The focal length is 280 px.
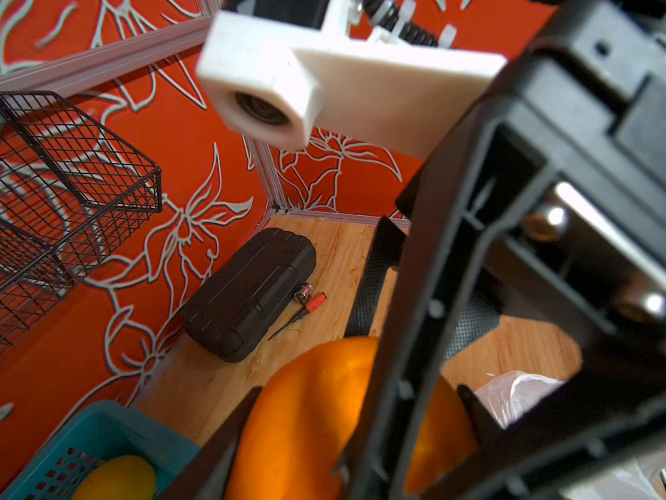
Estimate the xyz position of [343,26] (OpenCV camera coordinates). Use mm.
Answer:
(3, -63, 82)

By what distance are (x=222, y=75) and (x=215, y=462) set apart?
3.87 inches

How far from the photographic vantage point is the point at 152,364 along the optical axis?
0.535 metres

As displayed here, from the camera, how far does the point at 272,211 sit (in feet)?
2.684

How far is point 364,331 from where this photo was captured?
0.392 ft

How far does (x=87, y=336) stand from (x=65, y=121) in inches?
10.60

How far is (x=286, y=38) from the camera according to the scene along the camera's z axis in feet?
0.260

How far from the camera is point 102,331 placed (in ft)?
1.493

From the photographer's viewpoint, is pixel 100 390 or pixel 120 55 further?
pixel 100 390

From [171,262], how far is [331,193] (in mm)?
400

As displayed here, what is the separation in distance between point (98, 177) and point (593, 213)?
530mm

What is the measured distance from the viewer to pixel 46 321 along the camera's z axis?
1.289ft

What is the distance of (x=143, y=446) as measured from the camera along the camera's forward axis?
1.206ft

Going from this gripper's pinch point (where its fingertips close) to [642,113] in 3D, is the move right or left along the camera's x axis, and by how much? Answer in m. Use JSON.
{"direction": "right", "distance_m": 0.042}

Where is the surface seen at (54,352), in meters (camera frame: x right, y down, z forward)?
(-0.358, 0.124, 0.405)

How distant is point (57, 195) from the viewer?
375 mm

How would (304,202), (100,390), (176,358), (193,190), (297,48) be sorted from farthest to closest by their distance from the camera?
1. (304,202)
2. (193,190)
3. (176,358)
4. (100,390)
5. (297,48)

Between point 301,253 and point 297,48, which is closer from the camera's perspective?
point 297,48

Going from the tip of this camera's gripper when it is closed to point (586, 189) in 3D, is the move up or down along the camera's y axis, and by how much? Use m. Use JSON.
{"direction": "up", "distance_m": 0.056}

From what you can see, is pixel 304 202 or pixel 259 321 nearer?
pixel 259 321

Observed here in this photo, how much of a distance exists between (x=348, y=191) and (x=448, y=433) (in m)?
0.694

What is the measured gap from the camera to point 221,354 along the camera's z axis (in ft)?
1.548

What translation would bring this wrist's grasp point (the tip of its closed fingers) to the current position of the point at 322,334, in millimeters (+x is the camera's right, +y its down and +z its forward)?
(-24, 91, 410)

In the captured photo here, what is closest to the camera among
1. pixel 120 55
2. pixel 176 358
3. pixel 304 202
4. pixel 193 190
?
pixel 120 55

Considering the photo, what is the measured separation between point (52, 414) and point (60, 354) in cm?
7.3

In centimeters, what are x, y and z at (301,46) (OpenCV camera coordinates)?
(-0.8, -5.3, 7.8)

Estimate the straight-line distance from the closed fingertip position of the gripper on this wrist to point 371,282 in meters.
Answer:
0.045
